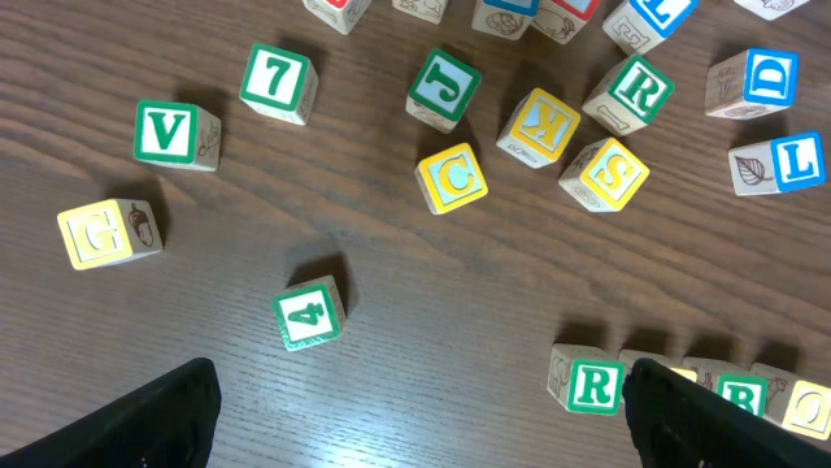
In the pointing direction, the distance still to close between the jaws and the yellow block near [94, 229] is 11.8 centimetres.
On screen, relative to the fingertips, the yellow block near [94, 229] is higher.
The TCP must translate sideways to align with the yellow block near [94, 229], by 16.2 centimetres left.
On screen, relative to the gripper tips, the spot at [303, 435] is lower.
